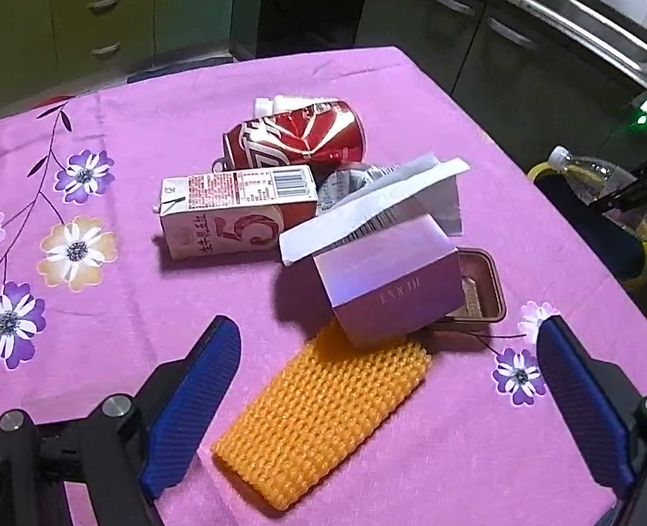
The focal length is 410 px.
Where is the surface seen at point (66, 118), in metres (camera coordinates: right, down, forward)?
(-0.276, -0.138, 0.353)

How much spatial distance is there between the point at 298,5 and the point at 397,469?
4.983 feet

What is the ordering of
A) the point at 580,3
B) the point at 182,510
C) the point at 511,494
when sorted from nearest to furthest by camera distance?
the point at 182,510
the point at 511,494
the point at 580,3

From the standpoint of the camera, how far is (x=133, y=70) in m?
1.622

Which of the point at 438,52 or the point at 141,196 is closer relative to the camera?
the point at 141,196

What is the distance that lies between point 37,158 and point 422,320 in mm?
387

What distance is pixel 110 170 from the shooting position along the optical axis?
1.132ft

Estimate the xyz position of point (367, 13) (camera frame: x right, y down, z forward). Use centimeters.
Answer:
(11.0, -74.4, 107.4)

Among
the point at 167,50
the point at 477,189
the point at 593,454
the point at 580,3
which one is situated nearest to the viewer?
the point at 593,454

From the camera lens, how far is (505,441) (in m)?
0.249

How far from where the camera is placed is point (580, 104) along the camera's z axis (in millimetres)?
709

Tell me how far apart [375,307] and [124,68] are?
1867mm

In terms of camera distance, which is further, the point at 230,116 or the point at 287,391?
the point at 230,116

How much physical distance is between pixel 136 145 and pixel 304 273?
0.214 m

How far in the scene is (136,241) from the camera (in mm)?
308

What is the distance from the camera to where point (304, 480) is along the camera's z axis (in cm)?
20.9

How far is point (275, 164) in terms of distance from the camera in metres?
0.305

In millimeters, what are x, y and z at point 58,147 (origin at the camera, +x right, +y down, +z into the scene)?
(-273, -104, 344)

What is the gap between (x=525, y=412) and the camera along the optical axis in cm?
26.3

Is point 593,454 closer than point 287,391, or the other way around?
point 593,454

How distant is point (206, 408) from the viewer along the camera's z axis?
0.105 meters

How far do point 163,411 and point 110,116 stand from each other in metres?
0.385

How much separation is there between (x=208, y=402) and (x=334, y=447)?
0.139 m
